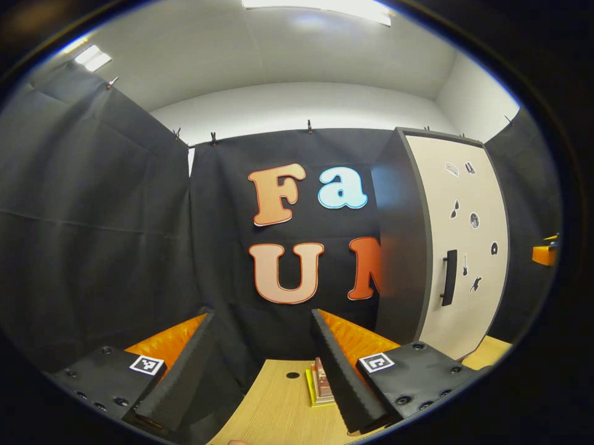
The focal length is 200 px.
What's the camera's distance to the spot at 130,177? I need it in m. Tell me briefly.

0.478m.

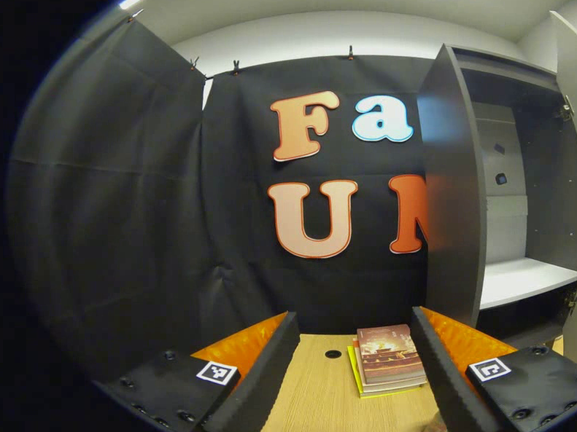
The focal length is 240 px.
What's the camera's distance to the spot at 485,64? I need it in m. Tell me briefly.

0.265m.

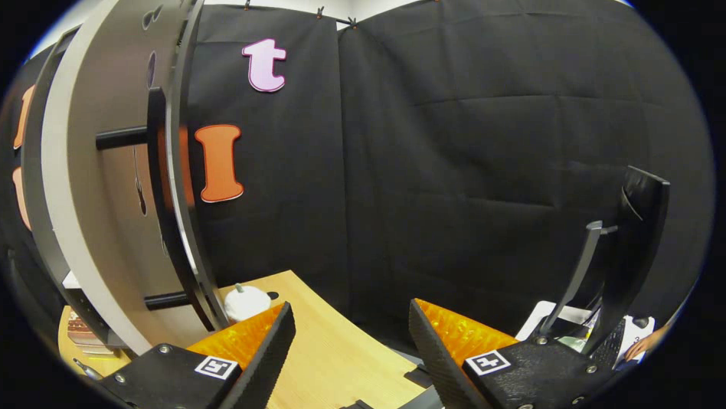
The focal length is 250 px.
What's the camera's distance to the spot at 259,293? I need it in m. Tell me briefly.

0.600m.

